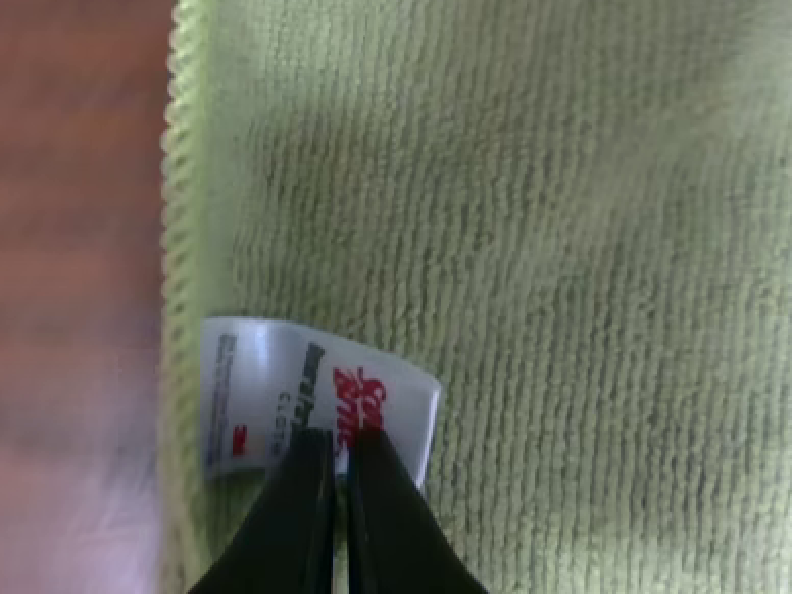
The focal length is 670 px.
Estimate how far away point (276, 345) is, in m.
0.089
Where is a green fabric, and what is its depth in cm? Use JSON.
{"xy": [578, 115], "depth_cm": 9.0}
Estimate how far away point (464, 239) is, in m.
0.090
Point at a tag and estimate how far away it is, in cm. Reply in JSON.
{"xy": [292, 378], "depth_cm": 9.0}
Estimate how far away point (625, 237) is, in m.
0.092
